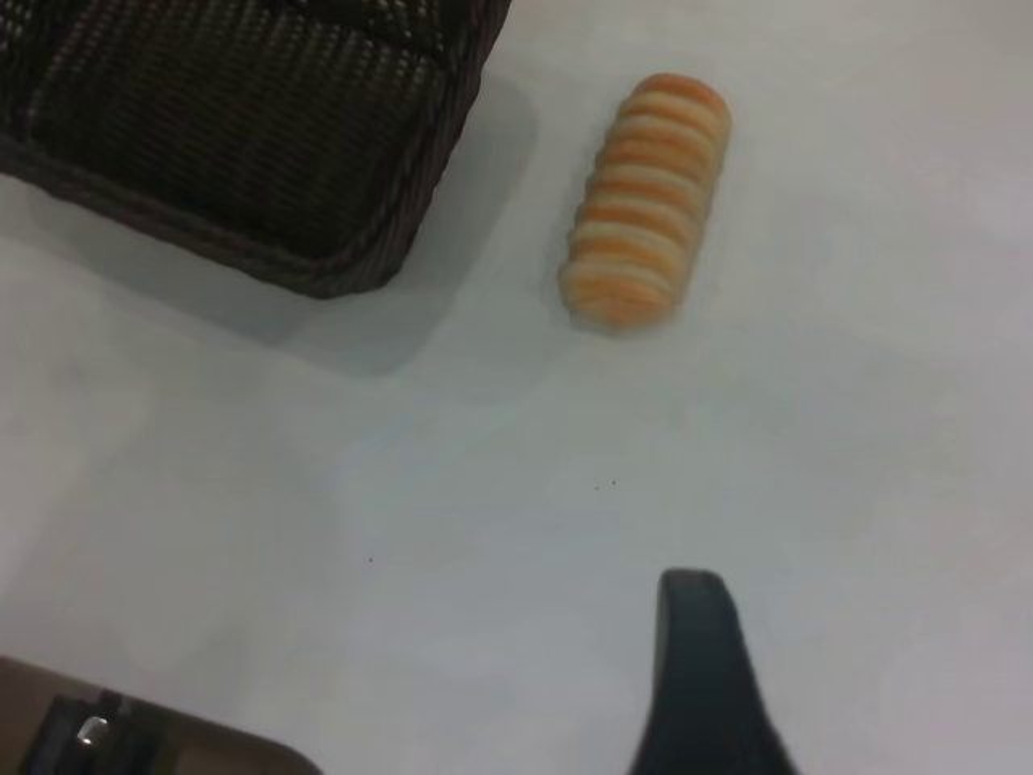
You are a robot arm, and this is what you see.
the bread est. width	0.061 m
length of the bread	0.134 m
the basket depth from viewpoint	0.517 m
